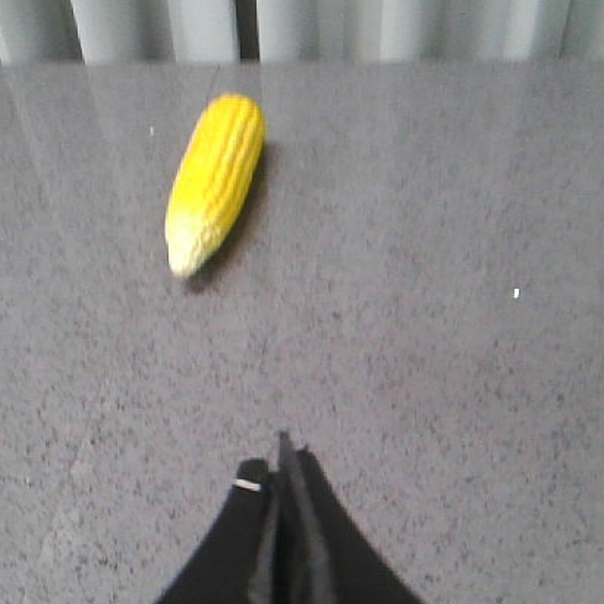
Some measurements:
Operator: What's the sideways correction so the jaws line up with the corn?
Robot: Looks like 3.8 centimeters left.
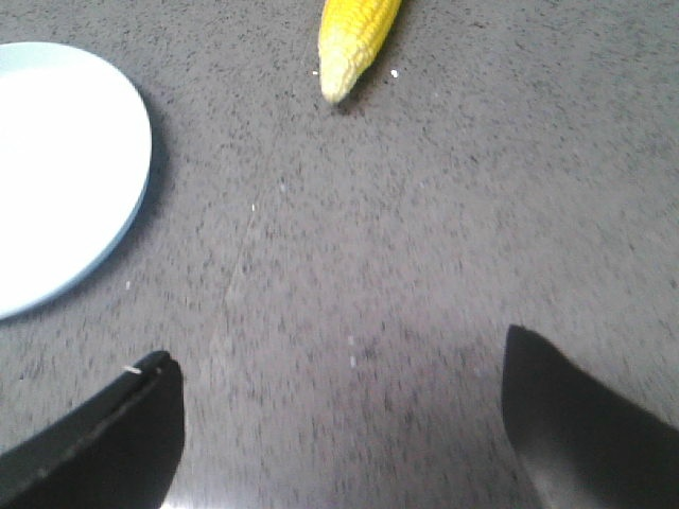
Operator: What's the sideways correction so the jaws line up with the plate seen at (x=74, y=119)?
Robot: Looks like 17.2 centimeters left.
